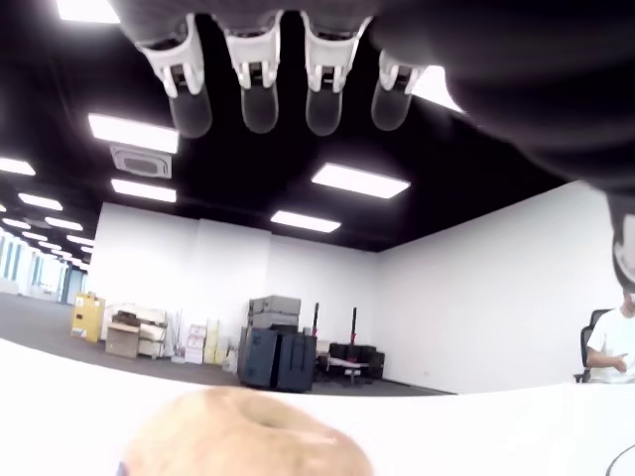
Distance from camera to the point at [111, 376]: does it exceed 90 cm? (Y/N) Answer: N.
